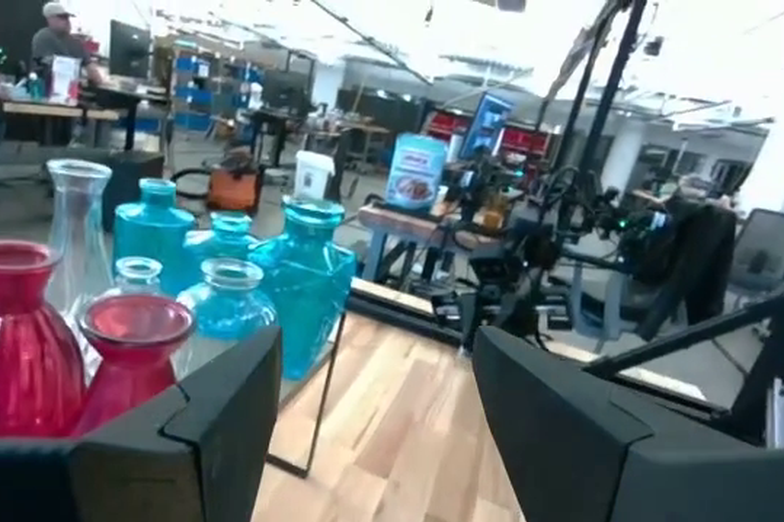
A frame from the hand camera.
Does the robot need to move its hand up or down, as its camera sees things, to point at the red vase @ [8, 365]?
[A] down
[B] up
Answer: A
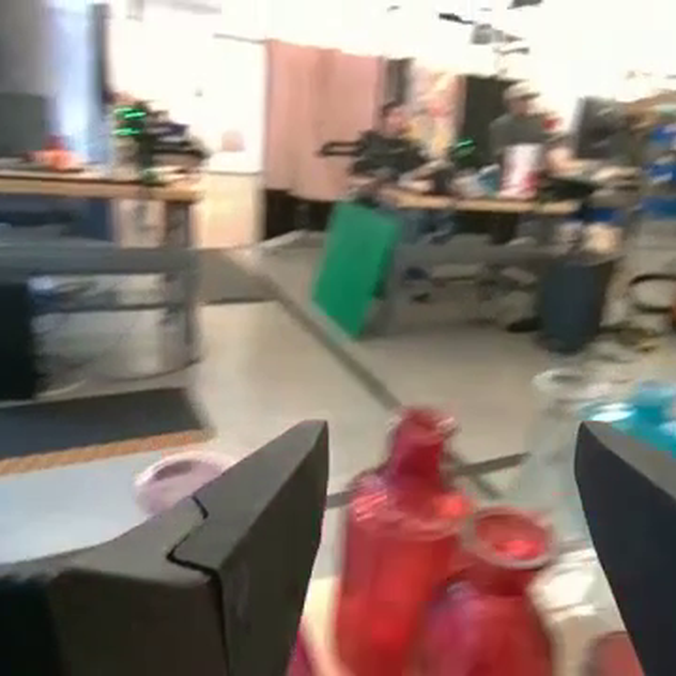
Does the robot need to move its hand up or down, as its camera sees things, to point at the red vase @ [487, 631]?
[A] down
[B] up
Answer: A
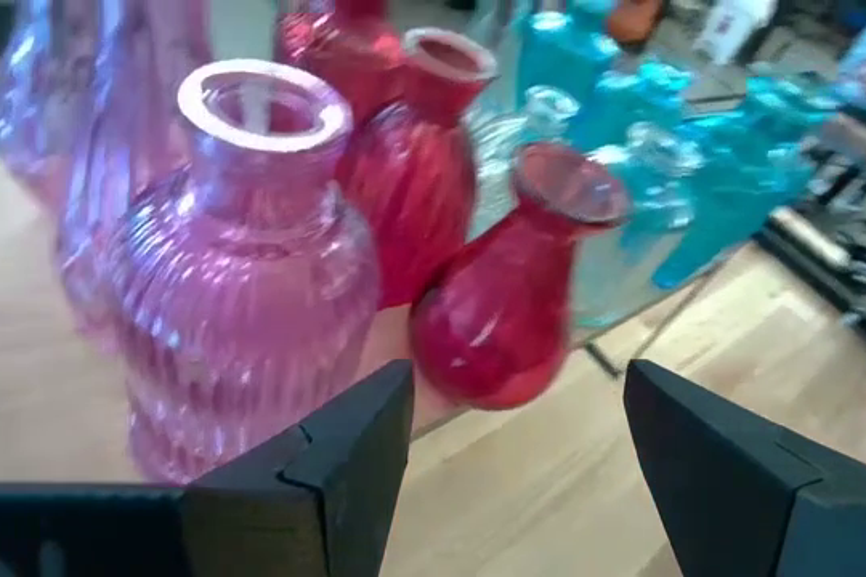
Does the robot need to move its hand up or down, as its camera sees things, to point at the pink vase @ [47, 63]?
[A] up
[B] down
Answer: A
